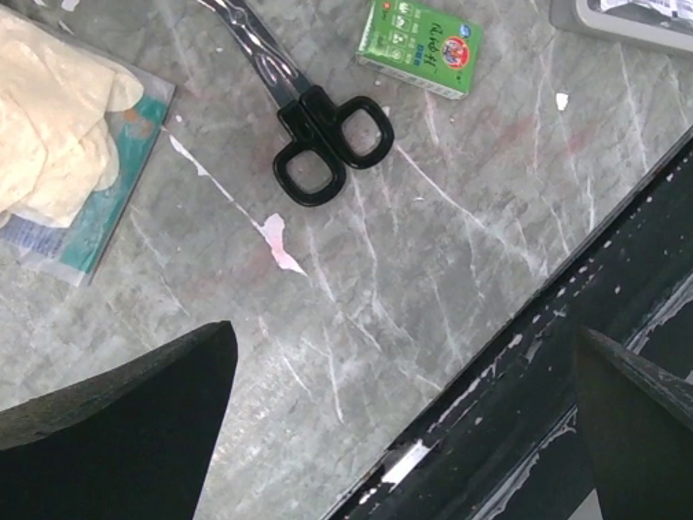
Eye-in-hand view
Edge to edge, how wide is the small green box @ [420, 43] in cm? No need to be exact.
4 cm
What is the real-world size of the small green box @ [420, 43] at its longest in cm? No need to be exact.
6 cm
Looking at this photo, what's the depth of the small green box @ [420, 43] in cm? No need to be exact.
28 cm
